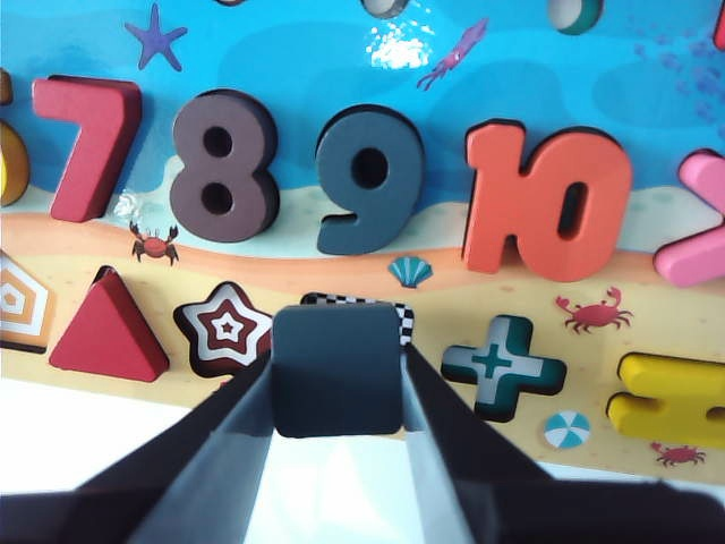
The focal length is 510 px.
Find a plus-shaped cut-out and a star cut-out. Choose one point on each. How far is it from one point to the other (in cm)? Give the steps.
Plus-shaped cut-out: at (502, 367), depth ≈ 15.1 cm
Star cut-out: at (224, 329), depth ≈ 15.7 cm
Gap in the image plane ≈ 8.4 cm
Depth gap = 15.7 − 15.1 = 0.6 cm
Straight-line distance = √(gap in the image plane² + depth gap²) = √(8.4² + 0.6²) = 8.4 cm
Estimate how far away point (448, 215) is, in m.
0.134
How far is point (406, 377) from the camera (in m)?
0.109
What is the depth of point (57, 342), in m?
0.153
